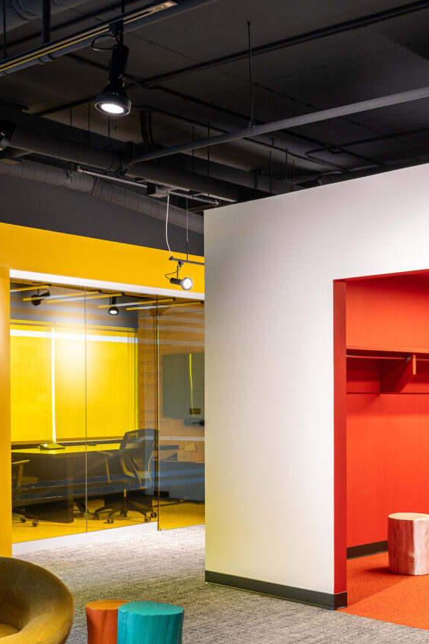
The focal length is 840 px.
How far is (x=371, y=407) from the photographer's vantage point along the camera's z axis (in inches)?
330

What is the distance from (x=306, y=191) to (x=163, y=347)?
4.15 m

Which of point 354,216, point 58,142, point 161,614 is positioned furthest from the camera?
point 58,142

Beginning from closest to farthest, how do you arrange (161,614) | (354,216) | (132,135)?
(161,614) → (354,216) → (132,135)

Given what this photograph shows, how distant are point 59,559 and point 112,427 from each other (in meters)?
1.94

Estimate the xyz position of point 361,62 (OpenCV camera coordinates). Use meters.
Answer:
(1.37, -2.42, 7.92)

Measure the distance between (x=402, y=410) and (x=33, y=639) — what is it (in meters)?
5.36

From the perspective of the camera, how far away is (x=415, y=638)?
5.54 meters

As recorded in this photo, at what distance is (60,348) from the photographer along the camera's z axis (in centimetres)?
920

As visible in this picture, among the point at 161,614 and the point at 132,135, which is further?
the point at 132,135

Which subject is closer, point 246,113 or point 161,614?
point 161,614

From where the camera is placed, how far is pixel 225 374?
722cm

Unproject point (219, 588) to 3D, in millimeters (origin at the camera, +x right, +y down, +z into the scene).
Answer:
(38, 2245, 6996)

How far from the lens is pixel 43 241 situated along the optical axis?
8808 mm

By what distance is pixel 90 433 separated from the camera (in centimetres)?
953

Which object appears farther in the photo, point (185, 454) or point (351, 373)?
point (185, 454)

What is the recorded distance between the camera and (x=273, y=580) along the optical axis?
6.72 metres

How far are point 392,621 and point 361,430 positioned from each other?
2528 mm

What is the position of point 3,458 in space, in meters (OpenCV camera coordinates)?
(-2.10, 1.35, 8.29)

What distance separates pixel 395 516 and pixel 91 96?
200 inches

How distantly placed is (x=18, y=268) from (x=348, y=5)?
159 inches

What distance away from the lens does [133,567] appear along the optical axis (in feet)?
25.7

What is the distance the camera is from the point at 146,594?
6.70m
